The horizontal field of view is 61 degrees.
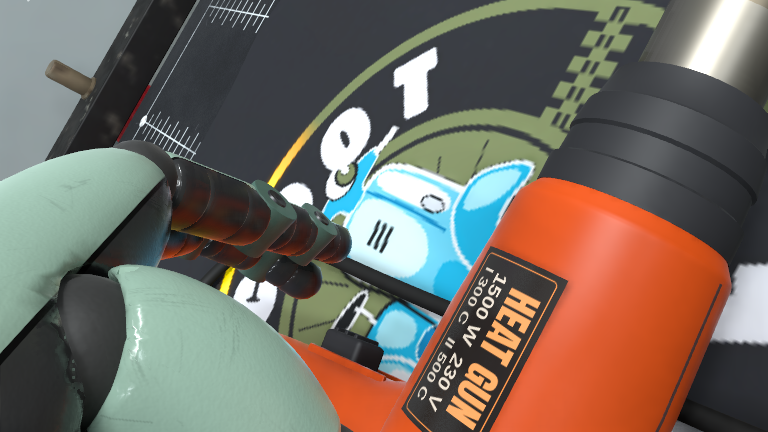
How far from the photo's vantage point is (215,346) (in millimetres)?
77

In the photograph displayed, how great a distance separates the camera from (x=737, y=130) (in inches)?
6.38

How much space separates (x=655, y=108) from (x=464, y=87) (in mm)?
151

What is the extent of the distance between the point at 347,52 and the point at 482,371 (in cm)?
26.7

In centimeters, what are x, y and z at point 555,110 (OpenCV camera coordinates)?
(7.0, -4.3, 26.8)

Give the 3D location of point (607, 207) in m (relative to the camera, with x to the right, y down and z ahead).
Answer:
(0.054, -0.002, 0.159)

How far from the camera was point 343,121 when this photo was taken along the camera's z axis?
361 millimetres

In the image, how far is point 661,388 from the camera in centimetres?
15.5

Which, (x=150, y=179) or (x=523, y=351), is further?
(x=523, y=351)

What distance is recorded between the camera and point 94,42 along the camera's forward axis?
2.176 ft

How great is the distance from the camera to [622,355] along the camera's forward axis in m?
0.151

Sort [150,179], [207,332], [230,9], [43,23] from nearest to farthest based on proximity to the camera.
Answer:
[207,332], [150,179], [230,9], [43,23]

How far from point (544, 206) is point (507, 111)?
12.5cm

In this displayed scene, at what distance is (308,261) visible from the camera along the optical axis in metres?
0.172

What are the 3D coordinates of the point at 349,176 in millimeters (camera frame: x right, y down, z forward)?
(-18, -21, 339)

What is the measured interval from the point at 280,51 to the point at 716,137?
0.330 m

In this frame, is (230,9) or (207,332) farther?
(230,9)

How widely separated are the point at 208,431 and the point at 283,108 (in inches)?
13.68

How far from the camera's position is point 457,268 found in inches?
10.60

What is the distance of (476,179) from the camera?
0.281 meters

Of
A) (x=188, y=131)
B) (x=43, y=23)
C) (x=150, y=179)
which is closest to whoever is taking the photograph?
(x=150, y=179)

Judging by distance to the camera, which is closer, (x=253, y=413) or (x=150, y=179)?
(x=253, y=413)
